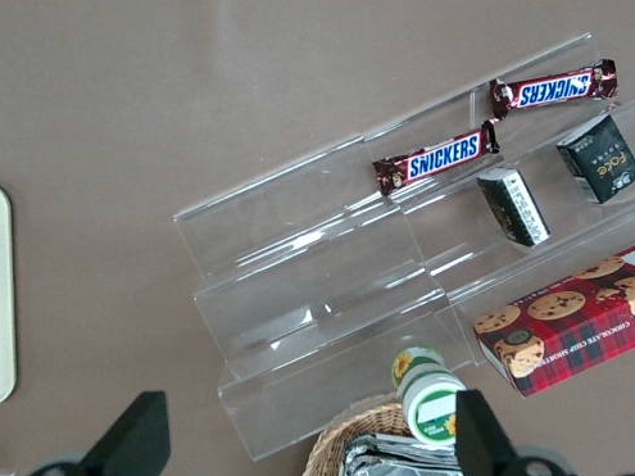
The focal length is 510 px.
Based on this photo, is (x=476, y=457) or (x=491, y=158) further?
(x=491, y=158)

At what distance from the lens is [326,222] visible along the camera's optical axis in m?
0.579

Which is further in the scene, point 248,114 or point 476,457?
point 248,114

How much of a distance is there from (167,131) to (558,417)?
1.880 ft

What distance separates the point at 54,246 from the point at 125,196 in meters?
0.097

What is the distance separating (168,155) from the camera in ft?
1.874

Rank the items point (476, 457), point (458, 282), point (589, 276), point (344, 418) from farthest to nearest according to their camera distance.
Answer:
point (458, 282) → point (344, 418) → point (589, 276) → point (476, 457)

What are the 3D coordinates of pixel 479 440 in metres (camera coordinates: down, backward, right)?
(0.045, -0.114, 0.036)

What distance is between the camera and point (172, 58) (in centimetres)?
55.7

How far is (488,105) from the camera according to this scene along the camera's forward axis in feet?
1.821

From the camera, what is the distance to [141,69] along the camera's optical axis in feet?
1.832

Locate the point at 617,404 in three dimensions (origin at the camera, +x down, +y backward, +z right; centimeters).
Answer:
(20.5, -61.5, 36.9)

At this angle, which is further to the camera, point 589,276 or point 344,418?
point 344,418

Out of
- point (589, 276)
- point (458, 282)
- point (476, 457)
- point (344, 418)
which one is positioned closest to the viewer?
point (476, 457)

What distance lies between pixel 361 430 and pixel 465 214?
0.914 ft

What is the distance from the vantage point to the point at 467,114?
0.562 meters

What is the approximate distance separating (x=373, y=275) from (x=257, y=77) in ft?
0.845

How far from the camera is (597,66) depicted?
528mm

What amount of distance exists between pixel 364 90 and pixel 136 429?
494 mm

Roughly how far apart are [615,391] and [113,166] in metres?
0.647

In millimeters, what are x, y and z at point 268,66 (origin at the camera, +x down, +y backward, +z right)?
(-189, -558, -53)

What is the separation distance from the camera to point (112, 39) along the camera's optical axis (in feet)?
1.820

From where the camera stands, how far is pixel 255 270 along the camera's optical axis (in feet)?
1.919
